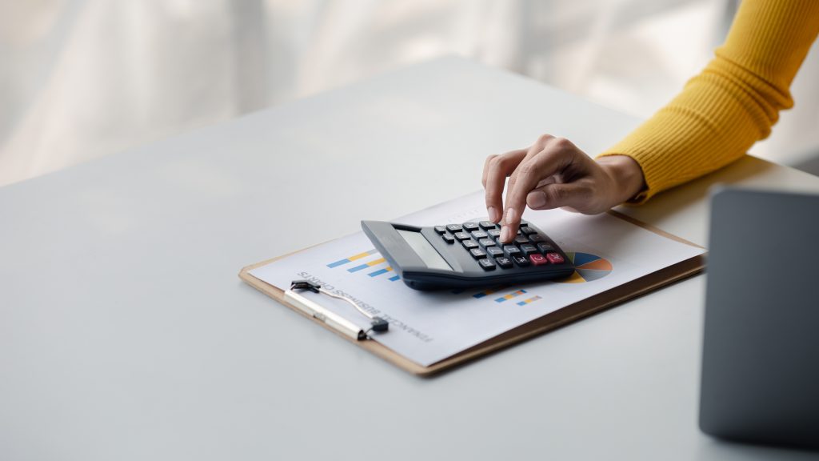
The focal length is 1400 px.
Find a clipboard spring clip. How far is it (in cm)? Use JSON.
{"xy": [321, 290], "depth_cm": 103.0}
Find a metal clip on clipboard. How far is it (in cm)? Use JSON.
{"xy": [331, 315], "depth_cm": 99.9}
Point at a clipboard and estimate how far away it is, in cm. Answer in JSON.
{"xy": [517, 331], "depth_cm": 98.7}
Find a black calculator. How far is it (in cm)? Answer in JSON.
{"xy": [468, 254], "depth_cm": 105.0}
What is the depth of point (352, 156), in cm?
126.9
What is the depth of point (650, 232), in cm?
112.1
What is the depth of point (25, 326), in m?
1.01
